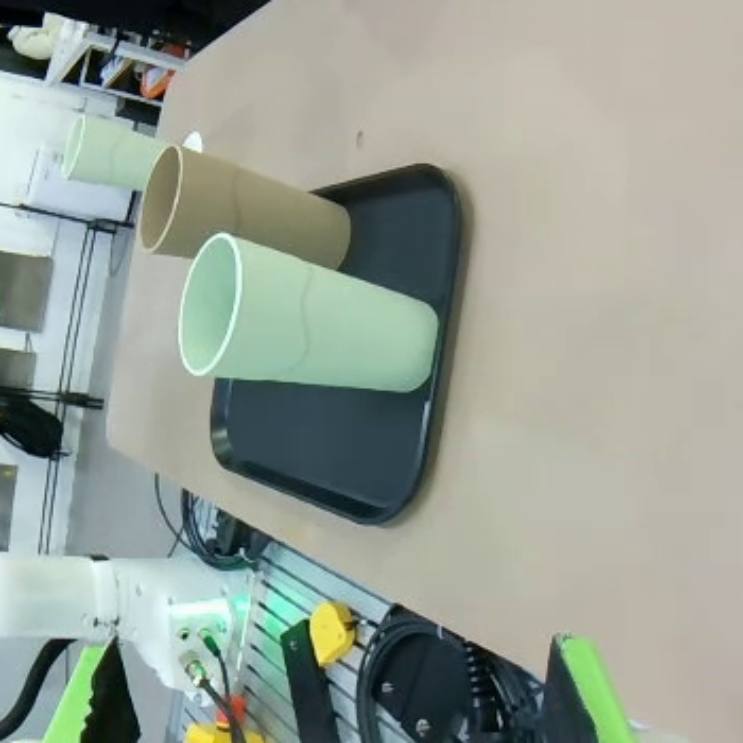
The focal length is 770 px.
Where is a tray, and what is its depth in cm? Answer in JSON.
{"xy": [344, 448], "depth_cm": 60.0}
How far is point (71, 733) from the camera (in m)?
0.111
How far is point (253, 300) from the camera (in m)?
0.422
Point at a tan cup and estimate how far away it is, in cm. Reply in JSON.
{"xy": [198, 194], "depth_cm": 53.1}
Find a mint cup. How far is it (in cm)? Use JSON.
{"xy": [268, 315], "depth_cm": 43.0}
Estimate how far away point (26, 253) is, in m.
3.917
